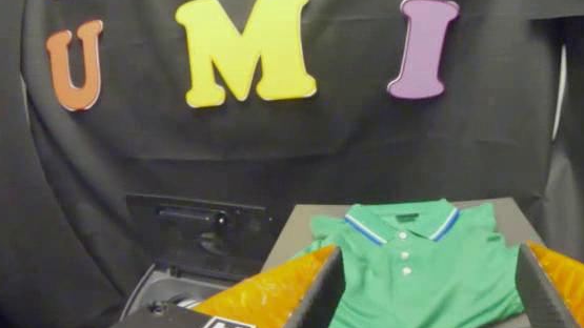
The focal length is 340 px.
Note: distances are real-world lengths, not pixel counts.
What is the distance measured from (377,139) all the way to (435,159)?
163 millimetres

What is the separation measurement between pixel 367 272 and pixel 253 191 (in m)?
0.651

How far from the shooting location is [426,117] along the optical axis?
2.559 ft

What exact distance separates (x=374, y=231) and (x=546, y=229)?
1.871 ft

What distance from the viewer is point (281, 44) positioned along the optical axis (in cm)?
78.4

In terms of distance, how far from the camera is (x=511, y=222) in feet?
1.298

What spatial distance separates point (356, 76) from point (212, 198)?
59.2 cm

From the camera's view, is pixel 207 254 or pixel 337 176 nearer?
pixel 207 254

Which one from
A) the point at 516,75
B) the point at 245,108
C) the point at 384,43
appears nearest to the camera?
the point at 516,75

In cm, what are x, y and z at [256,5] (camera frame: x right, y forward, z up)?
(-12.2, 75.7, 42.6)

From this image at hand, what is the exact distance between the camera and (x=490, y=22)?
0.613m

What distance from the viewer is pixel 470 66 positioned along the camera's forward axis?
0.682m

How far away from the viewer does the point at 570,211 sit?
1.947ft

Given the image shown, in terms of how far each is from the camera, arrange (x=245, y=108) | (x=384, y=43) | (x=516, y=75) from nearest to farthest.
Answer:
1. (x=516, y=75)
2. (x=384, y=43)
3. (x=245, y=108)

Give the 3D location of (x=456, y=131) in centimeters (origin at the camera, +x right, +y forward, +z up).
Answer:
(40.4, 76.6, 8.8)

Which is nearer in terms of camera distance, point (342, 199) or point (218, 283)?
point (218, 283)

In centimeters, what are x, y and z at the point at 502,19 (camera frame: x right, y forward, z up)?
(45.3, 58.9, 37.9)

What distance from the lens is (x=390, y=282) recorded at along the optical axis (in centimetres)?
33.1

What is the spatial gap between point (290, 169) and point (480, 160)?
497mm

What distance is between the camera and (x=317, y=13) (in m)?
0.731

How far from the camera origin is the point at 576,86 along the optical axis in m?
0.514

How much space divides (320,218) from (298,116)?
1.382 ft

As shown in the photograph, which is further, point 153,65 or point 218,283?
point 153,65
